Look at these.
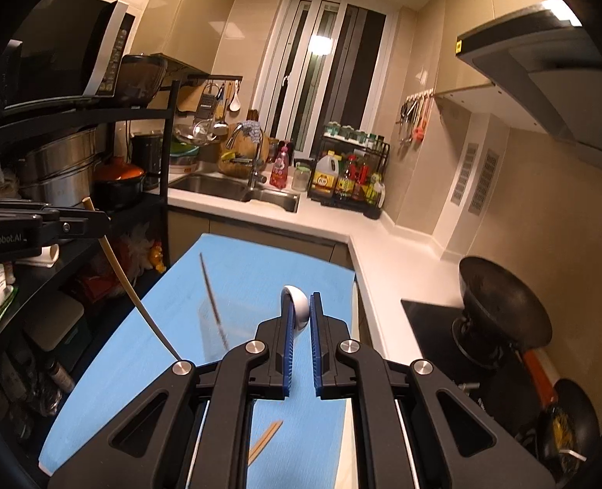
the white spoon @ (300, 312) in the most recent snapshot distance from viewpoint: 111 mm
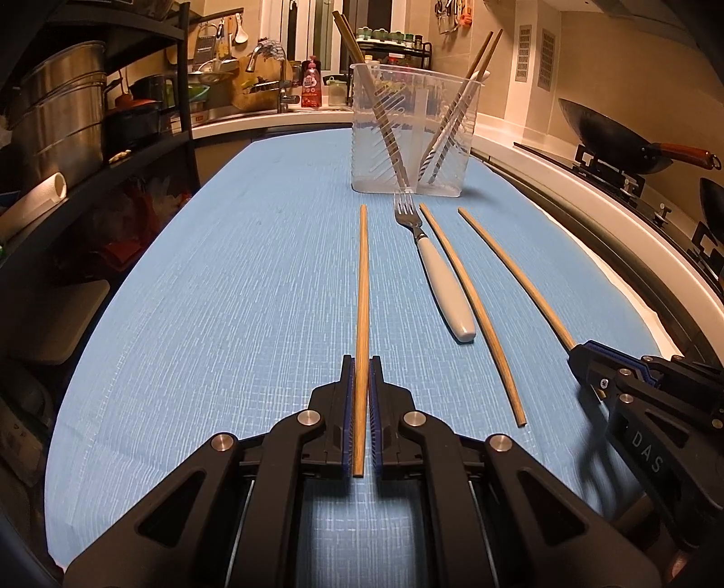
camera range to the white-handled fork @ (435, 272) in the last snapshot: 181 mm
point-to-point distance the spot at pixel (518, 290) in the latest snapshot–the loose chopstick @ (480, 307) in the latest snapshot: 50 mm
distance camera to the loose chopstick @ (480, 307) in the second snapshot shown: 162 mm
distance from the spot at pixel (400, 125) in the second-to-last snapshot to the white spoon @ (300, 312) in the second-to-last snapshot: 1334 mm
